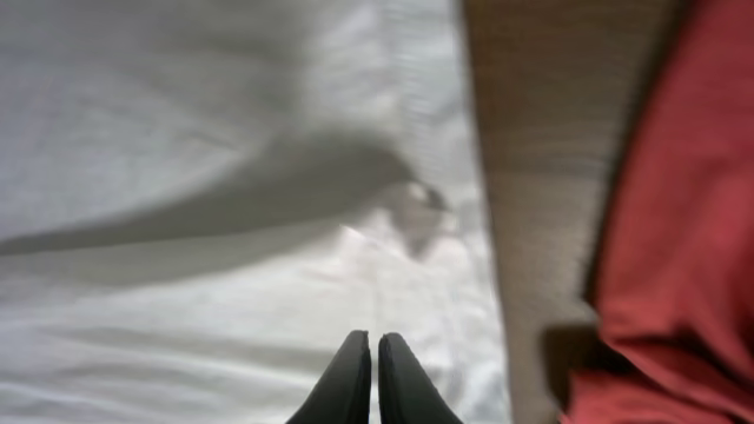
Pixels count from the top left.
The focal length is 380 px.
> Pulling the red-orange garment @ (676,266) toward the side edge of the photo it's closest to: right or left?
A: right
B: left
A: right
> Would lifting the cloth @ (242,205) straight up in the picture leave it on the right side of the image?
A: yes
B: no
B: no
